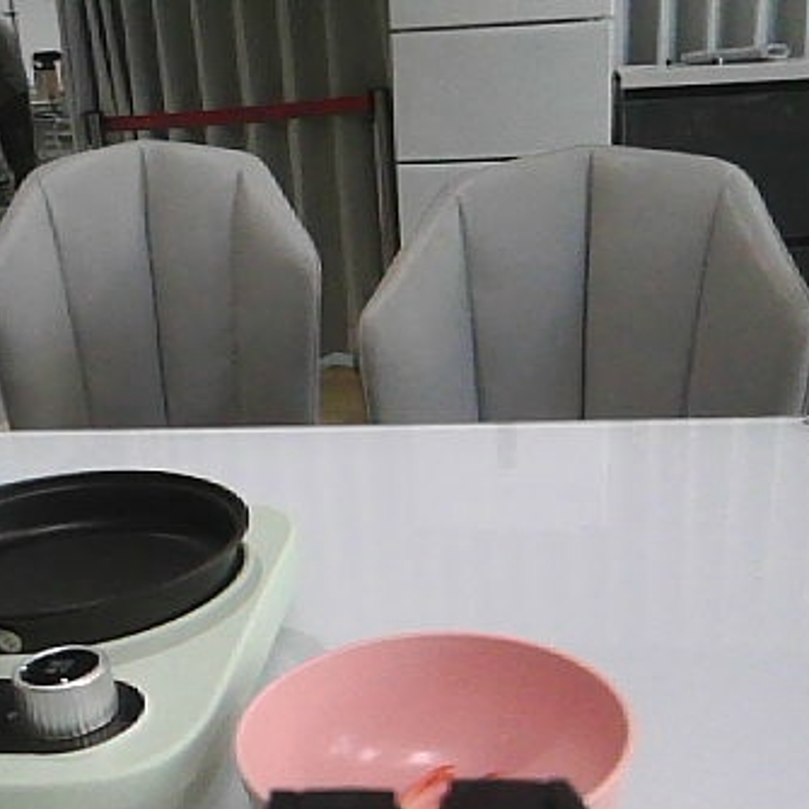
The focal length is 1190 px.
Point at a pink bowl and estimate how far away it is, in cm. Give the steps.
Position in the image: (377, 713)
Edge pixels: (245, 714), (631, 730)
Apparent span = √((631 − 245)² + (730 − 714)²) = 386 px
Real span ≈ 13.0 cm
Depth = focal length × real span ÷ apparent span = 1190 × 13.0 ÷ 386 = 40.1 cm
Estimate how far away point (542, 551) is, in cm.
68.0
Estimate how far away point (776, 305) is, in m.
1.196
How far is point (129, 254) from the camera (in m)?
1.787
